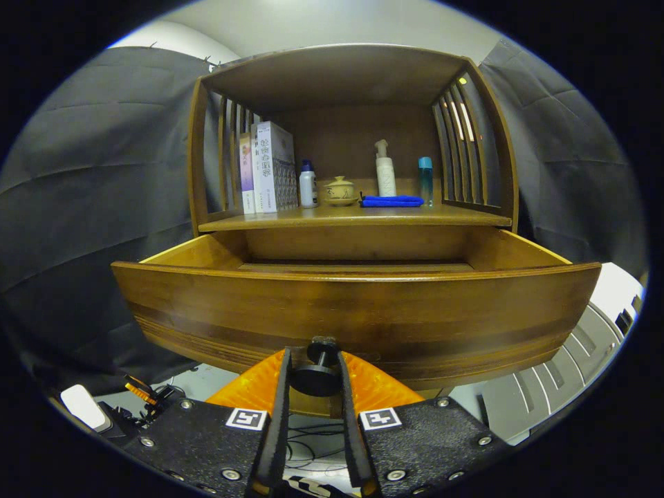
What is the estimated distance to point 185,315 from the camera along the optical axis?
17.1 centimetres

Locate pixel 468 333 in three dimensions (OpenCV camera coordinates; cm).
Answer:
(11.0, 7.4, 14.3)

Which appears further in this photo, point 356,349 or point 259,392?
point 356,349

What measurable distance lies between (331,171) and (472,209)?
0.404 metres

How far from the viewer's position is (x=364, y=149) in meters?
0.597

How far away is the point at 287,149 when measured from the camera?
21.18 inches

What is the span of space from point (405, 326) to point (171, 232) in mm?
966

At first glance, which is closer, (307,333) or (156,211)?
(307,333)

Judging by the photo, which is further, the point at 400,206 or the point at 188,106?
the point at 188,106

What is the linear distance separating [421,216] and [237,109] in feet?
1.809

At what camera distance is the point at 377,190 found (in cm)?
62.6

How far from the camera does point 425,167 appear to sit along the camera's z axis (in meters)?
0.499

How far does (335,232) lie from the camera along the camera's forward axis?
44.7cm

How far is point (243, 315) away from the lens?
160mm

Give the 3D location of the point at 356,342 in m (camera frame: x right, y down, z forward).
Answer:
(0.019, 0.079, 0.155)

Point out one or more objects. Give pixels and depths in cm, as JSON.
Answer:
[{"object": "ceramic pot", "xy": [340, 190], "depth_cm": 51.9}, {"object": "folded blue cloth", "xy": [392, 201], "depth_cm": 47.3}, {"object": "teal bottle", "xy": [425, 178], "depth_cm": 51.5}, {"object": "small white bottle", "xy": [308, 185], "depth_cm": 51.9}, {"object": "dark round drawer knob", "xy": [315, 377], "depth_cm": 11.3}, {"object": "pump bottle", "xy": [386, 173], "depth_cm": 53.2}]

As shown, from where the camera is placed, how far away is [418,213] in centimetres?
34.2

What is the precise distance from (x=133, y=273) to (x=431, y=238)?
19.07 inches
